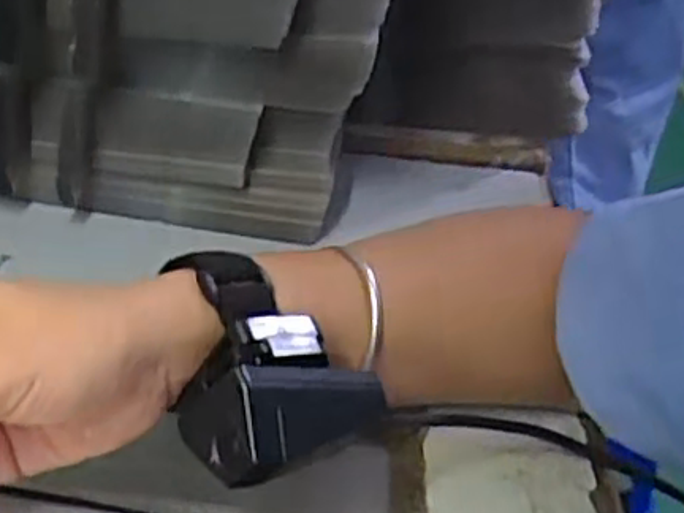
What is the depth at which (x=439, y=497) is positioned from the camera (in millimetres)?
370

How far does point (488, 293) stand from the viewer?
0.376 m

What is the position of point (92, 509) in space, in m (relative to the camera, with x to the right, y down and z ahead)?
(-0.093, 0.095, 0.336)

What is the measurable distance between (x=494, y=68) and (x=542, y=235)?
24.5 cm

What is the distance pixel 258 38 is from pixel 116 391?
219mm

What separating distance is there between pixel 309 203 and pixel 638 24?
2.211 feet

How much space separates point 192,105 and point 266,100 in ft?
0.126

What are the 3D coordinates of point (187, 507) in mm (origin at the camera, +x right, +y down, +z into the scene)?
(-59, 95, 345)

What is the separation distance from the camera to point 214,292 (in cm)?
31.2

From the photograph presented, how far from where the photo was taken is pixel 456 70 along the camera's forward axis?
1.974 feet

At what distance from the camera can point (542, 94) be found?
633 millimetres

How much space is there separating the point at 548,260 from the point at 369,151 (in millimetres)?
249

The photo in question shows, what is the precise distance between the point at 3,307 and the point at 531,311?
8.03 inches

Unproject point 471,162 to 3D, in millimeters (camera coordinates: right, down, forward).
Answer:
(80, -61, 612)

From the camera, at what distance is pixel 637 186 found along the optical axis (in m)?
1.246

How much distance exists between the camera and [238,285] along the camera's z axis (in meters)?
0.319

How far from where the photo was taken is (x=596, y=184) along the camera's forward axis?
1205mm

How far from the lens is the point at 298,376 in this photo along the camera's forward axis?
0.293 m
